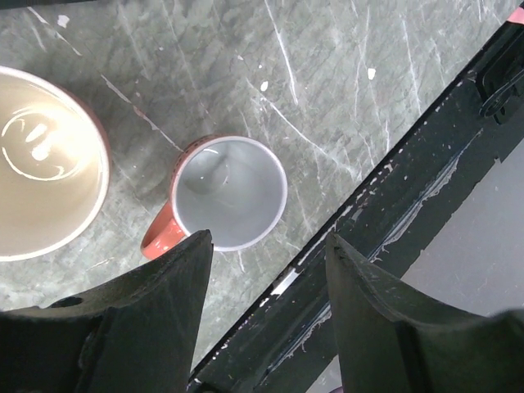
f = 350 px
> Distance from the jaw tips to the pink mug near column 24, row 157 along the approach axis in centimeters?
Counting only the direction the gripper points, the pink mug near column 24, row 157 is ahead of the jaw tips by 8.3 cm.
> Quick one: is the pink mug near column 24, row 157 leftward of the tool tip?
Yes
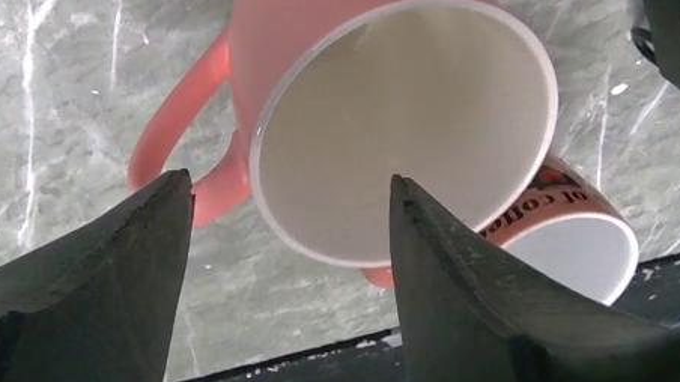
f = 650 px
> Distance from the jaw tips to the mug near column 390, row 77 along the approach axis in centimeters?
Counting only the direction the gripper points, the mug near column 390, row 77 is ahead of the jaw tips by 7.4 cm.
> Quick one: is the mug near column 390, row 77 leftward of the tool tip?
No
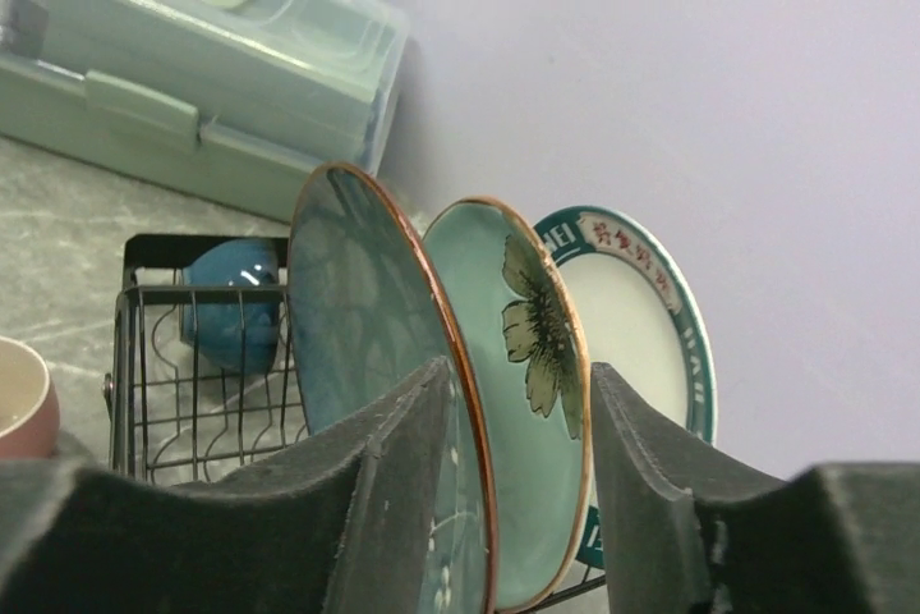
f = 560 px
> Distance from the jaw tips to the glossy teal plate near column 368, row 307 along the approach axis in centimeters?
Counting only the direction the gripper points, the glossy teal plate near column 368, row 307 is ahead of the jaw tips by 7.8 cm.
> Quick one: is the pink mug leftward of the tool tip?
Yes
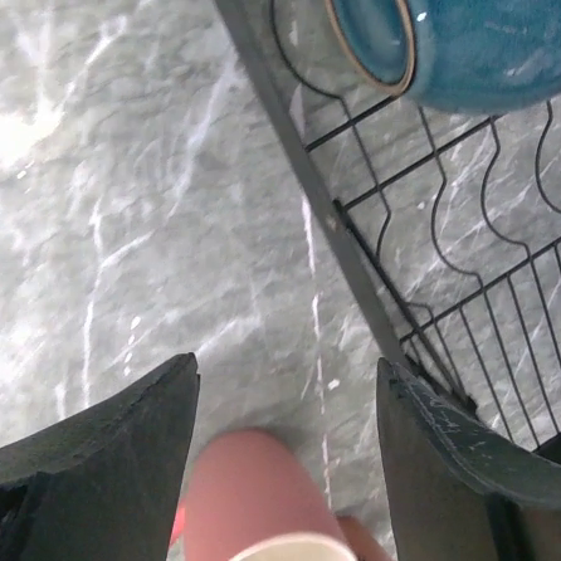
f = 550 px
> Distance from the jaw tips to the mug near column 474, row 55 along the approach axis in centimeters?
Counting only the direction the gripper points, the mug near column 474, row 55 is ahead of the jaw tips by 10.6 cm.
> Quick one: is the mug near column 474, row 55 leftward of the tool tip?
No
